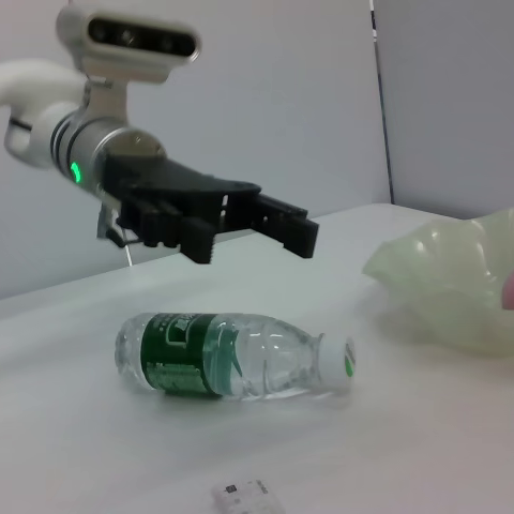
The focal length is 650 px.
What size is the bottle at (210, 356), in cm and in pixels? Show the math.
Physical size ≈ 18.2 cm
Opposite edges: (115, 356), (354, 356)
Apparent size = 354 - 115 = 239 px
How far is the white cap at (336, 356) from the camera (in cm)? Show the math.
Physical size ≈ 3.3 cm
Opposite edges: (336, 338), (336, 389)
Apparent size = 389 - 338 = 51 px
Depth = focal length · physical size / apparent size = 650 · 3.3 / 51 = 42.1 cm
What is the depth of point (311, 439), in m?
0.41
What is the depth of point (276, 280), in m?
0.71
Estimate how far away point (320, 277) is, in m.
0.69
